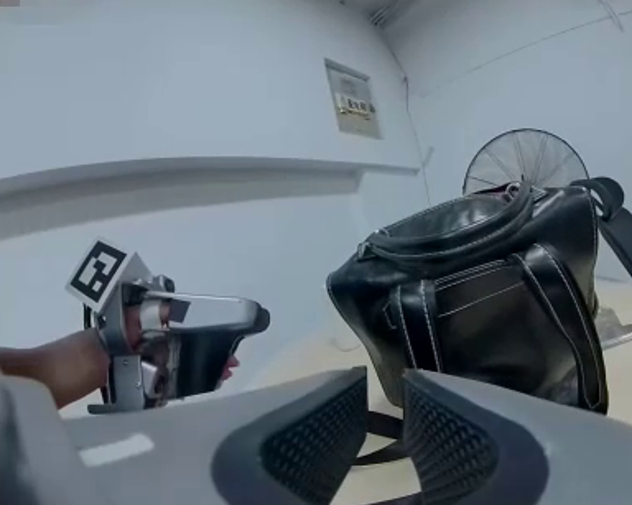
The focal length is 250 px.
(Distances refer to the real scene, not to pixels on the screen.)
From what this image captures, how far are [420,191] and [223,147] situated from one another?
148.0 centimetres

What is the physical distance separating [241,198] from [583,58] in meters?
2.269

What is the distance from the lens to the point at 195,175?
109.8cm

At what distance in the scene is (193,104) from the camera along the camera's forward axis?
974mm

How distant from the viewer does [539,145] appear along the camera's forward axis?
36.45 inches

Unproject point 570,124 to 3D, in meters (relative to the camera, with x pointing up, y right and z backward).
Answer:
(0.854, 1.556, -0.926)

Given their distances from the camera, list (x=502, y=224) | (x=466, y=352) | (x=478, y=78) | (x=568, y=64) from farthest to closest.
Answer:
(x=478, y=78)
(x=568, y=64)
(x=466, y=352)
(x=502, y=224)

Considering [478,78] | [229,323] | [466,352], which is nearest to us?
[466,352]

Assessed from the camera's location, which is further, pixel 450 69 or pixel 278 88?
pixel 450 69

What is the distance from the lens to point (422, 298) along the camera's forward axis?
0.151 meters

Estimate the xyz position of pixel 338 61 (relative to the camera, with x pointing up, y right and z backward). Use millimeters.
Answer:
(1313, 83, -1470)

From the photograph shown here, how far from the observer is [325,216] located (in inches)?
57.36

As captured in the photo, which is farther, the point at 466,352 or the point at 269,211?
the point at 269,211

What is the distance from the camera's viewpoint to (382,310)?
0.182 metres

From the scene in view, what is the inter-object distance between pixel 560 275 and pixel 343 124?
1570 mm

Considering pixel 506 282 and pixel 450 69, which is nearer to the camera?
pixel 506 282

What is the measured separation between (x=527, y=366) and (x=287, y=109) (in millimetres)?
1413

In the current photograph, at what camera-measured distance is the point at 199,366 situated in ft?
0.807

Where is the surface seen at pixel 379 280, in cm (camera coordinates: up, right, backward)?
(-2.1, 4.7, -18.1)

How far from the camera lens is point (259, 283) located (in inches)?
47.23

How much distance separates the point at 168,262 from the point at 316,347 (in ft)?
2.365

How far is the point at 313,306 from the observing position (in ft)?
4.380

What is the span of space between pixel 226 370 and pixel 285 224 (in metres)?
1.092
